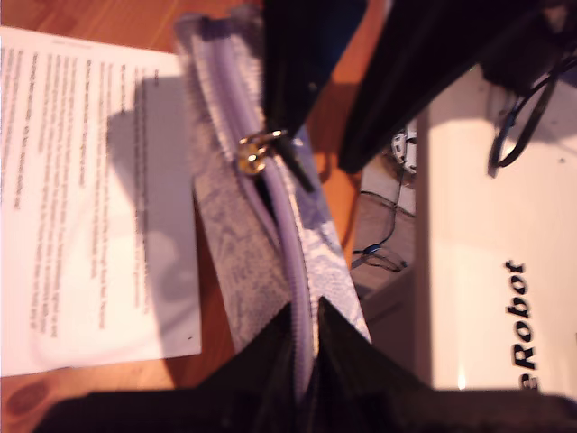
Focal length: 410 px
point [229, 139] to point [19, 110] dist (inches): 7
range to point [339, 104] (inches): 13
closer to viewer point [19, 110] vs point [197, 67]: point [197, 67]
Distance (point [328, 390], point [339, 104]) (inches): 11
